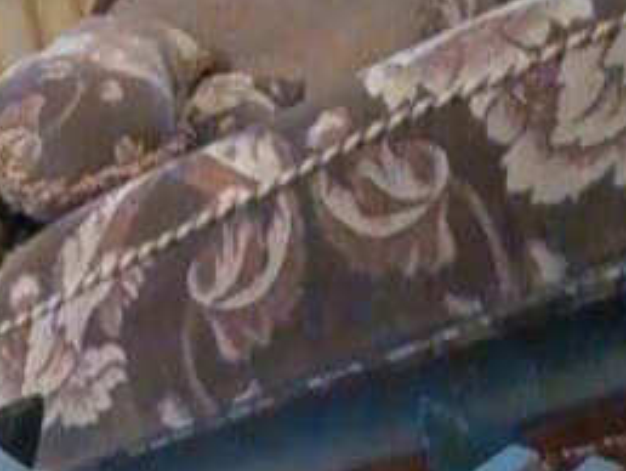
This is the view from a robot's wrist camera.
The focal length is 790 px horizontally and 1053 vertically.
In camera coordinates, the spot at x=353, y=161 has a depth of 80.7 cm.
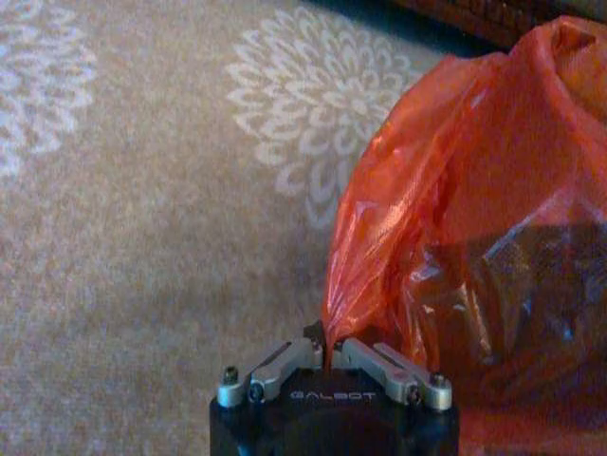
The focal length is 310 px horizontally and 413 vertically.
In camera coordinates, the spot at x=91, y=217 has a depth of 31.4 cm.
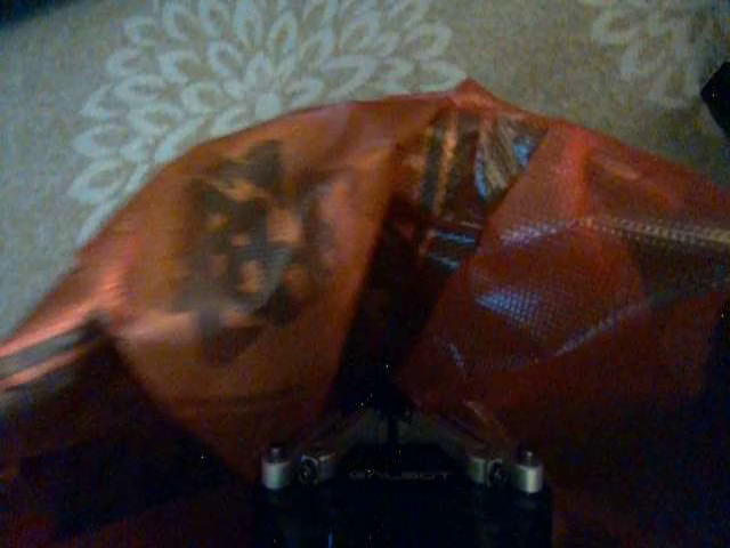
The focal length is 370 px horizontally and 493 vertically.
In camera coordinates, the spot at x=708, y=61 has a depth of 41.3 cm.
